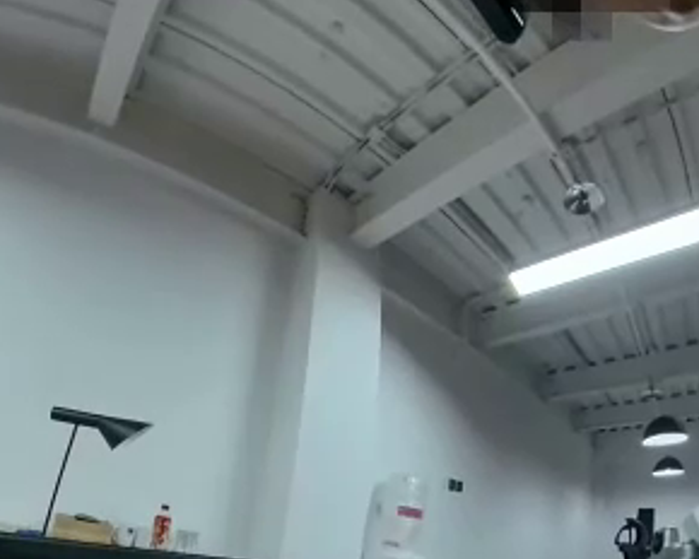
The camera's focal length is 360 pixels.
Depth comparison between the point at x=473, y=355 and the point at x=145, y=367: which is farther? Answer: The point at x=473, y=355
In this picture, how far from the camera is the point at x=517, y=246? [cm] No need to be exact. Say it as you would aloud. Answer: Three hundred five centimetres
When you look at this picture and think about how far things are from the camera, which would you say is nearer, the point at x=408, y=504 or the point at x=449, y=401? Answer: The point at x=408, y=504
How do the point at x=403, y=396 and the point at x=408, y=516 compare, which is closer to the camera? Answer: The point at x=408, y=516
how far away is the point at x=517, y=246 from the point at x=473, y=355
[cm] No need to be exact. Say it as you would aloud. Answer: One hundred fourteen centimetres
